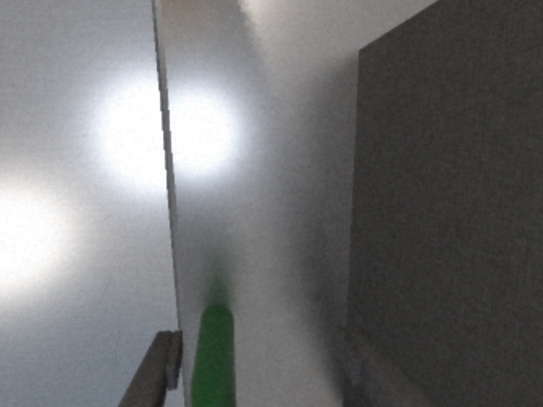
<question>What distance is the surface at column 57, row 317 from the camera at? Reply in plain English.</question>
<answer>The surface at column 57, row 317 appears at a camera distance of 0.277 metres.</answer>
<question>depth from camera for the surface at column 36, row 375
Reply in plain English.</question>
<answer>Along the camera's viewing axis, the surface at column 36, row 375 is 0.283 metres out.</answer>
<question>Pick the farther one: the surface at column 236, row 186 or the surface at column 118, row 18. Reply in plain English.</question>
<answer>As for the surface at column 236, row 186 and the surface at column 118, row 18, the farther away is the surface at column 236, row 186.</answer>
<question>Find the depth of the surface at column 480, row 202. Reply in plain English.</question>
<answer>The depth at the surface at column 480, row 202 is 0.496 metres.</answer>
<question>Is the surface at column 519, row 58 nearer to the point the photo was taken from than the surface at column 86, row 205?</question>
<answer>No.</answer>
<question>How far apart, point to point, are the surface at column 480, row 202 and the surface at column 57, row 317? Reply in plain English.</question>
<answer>Straight-line distance, the surface at column 480, row 202 to the surface at column 57, row 317: 0.476 metres.</answer>
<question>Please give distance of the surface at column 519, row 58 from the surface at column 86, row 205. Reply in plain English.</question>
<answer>Straight-line distance, the surface at column 519, row 58 to the surface at column 86, row 205: 0.444 metres.</answer>
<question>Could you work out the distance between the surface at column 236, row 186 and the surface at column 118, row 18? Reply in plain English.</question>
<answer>The estimated distance from the surface at column 118, row 18 to the surface at column 236, row 186 is 0.711 metres.</answer>
